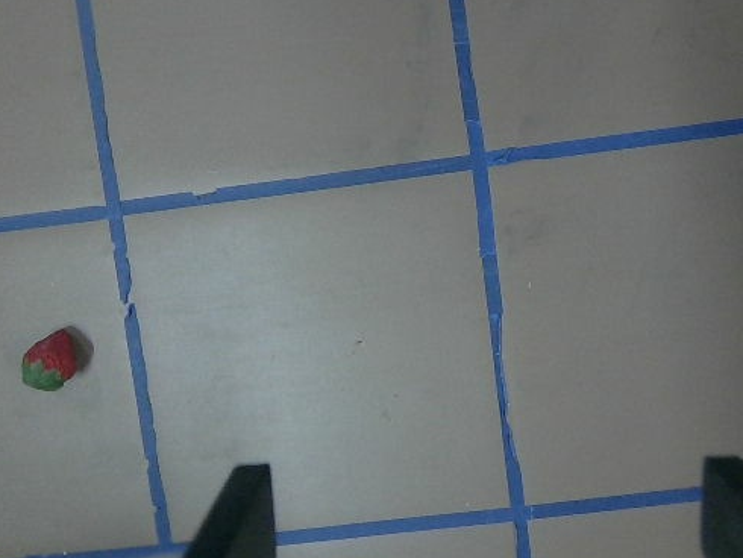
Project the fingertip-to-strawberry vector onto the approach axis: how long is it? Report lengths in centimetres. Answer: Around 28.4 centimeters.
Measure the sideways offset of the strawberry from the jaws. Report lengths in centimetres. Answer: Left 25.8 centimeters.
